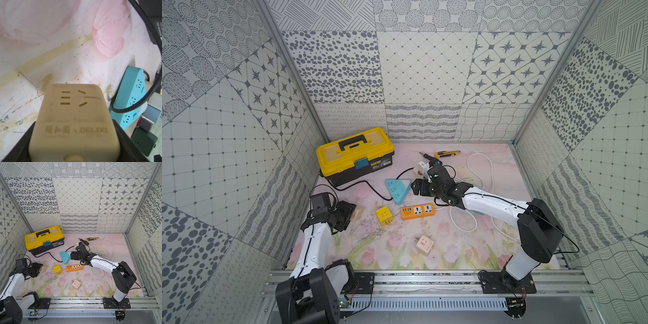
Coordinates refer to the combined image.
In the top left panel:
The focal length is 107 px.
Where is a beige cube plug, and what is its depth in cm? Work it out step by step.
Position in the image: (75, 118)
Endpoints: (35, 123), (113, 123)
Size in the image = 113 − 35 = 78 px
Real size ≈ 5.3 cm
Depth = focal length × real size ÷ size in the image = 107 × 5.3 ÷ 78 = 7.3 cm
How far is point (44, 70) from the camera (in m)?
0.139
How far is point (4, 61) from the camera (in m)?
0.110
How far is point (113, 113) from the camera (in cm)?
25.8
